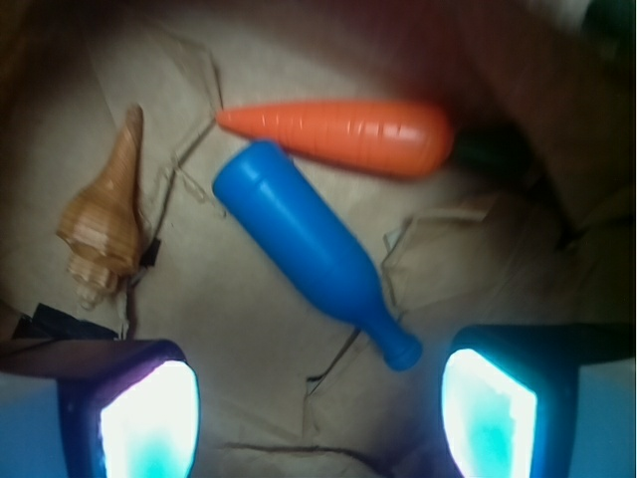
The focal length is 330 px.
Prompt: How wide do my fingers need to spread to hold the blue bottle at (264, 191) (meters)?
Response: It's about 0.030 meters across.

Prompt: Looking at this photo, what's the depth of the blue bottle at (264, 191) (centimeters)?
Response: 12.3 centimeters.

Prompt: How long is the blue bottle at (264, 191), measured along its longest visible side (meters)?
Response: Somewhere around 0.114 meters.

